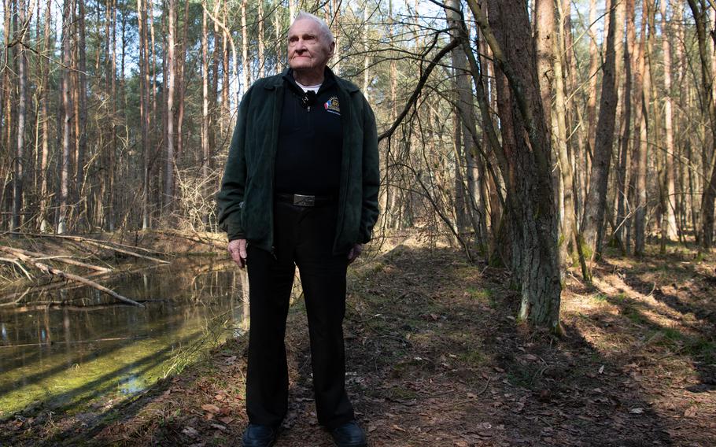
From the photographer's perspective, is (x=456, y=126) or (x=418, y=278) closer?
(x=418, y=278)

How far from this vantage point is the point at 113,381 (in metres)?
5.38

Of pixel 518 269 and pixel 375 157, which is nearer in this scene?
pixel 375 157

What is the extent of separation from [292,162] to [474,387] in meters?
2.03

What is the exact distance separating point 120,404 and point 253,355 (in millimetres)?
2559

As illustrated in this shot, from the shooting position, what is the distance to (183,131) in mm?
29297

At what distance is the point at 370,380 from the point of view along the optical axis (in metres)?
3.63

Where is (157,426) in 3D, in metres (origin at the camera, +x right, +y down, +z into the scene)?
(-1.03, 1.04, 2.70)

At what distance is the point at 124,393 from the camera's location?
16.3 ft

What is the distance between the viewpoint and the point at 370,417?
303 cm

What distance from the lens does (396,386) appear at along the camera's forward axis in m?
3.54

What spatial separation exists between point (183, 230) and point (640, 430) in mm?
16084

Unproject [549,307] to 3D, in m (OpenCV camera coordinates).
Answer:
(1.65, 0.72, 4.53)

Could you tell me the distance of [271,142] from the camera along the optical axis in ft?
8.20

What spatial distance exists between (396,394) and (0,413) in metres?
3.45

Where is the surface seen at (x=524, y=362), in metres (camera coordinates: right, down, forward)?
(1.26, 1.05, 3.96)

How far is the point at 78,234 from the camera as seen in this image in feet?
50.8

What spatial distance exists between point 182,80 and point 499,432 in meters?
22.7

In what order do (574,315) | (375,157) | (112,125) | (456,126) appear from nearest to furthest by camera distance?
(375,157)
(574,315)
(456,126)
(112,125)

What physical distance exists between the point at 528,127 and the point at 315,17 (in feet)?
7.64

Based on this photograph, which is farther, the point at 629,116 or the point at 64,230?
the point at 64,230

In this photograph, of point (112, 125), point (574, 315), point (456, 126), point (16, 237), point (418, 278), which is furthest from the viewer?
point (112, 125)

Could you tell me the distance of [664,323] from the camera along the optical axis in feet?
16.7
